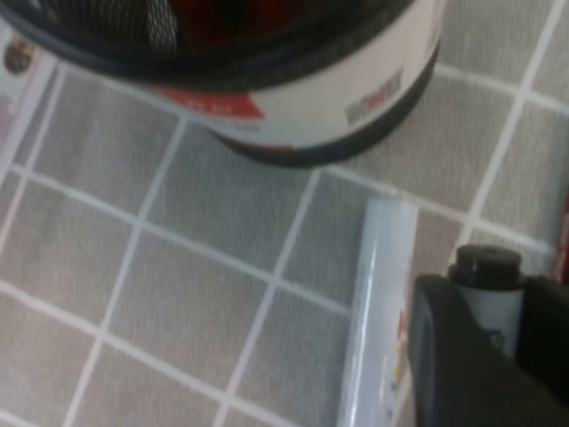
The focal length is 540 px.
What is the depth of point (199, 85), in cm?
9.1
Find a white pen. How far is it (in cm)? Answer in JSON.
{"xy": [373, 311], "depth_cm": 16.1}
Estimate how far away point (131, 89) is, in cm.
19.8
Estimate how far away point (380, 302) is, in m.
0.161
